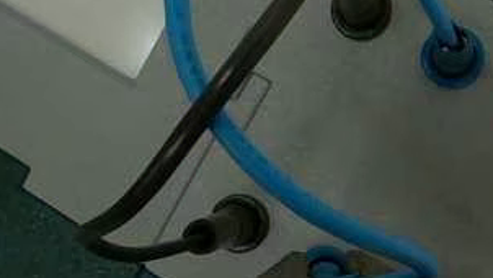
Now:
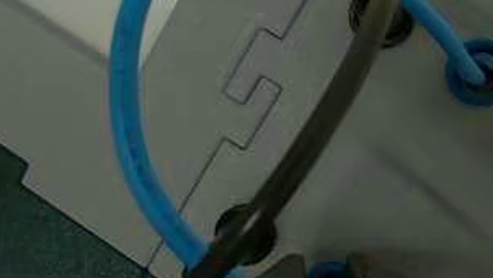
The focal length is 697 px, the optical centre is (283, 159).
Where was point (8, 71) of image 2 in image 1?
[14, 80]
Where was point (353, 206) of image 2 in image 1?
[341, 190]
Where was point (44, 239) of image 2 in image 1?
[44, 241]
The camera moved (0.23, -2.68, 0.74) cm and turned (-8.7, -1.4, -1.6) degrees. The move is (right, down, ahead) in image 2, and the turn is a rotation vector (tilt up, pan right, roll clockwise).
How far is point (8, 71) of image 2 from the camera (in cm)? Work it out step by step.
Same point in image 1: (14, 80)
Lens distortion: small
Corrected for the turn = (14, 80) rotated by (8.7, 1.4, 1.6) degrees = (29, -36)
Parallax in y = -36 - 71 = -107 px
Pixels from centre = -36 - 159 = -195 px
Depth = (focal length * move down - pixels from centre * move ahead) / parallax = (697 * (-2.68) - (-195) * 0.74) / (-107) = (-1867.96 - (-144.3)) / (-107) = -1723.66 / (-107) = 16.1 cm
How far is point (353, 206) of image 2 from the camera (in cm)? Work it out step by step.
Same point in image 1: (341, 190)
Lens distortion: small
Corrected for the turn = (341, 190) rotated by (8.7, 1.4, 1.6) degrees = (359, 86)
Parallax in y = 86 - 206 = -120 px
Pixels from centre = 86 - 159 = -73 px
Depth = (focal length * move down - pixels from centre * move ahead) / parallax = (697 * (-2.68) - (-73) * 0.74) / (-120) = (-1867.96 - (-54.02)) / (-120) = -1813.94 / (-120) = 15.1 cm
